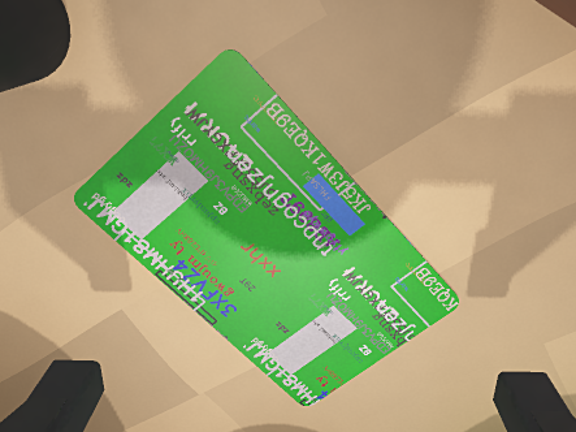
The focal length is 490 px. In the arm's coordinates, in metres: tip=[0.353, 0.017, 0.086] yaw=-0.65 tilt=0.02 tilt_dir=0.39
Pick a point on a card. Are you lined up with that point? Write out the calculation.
Card: at (265, 233)
Going straight down, the gripper lands at: (298, 316)
Error right in the picture ≈ -0.008 m
Error up in the picture ≈ 0.024 m
Picture right, in the arm's axes = (cos(yaw), sin(yaw)) = (cos(-0.65), sin(-0.65)) = (0.796, -0.605)
Picture up, in the arm's axes = (-sin(yaw), cos(yaw)) = (0.605, 0.796)
Move = error right × picture right + error up × picture up = -0.008 × (0.796, -0.605) + 0.024 × (0.605, 0.796) = (0.008, 0.024) m
New position = tip + move = (0.353, 0.017) + (0.008, 0.024) = (0.361, 0.041) m
Distance to move = √(0.008² + 0.024²) = 0.025 m
Lined up (within 0.02 m)? 0.025 ≥ 0.02, so no
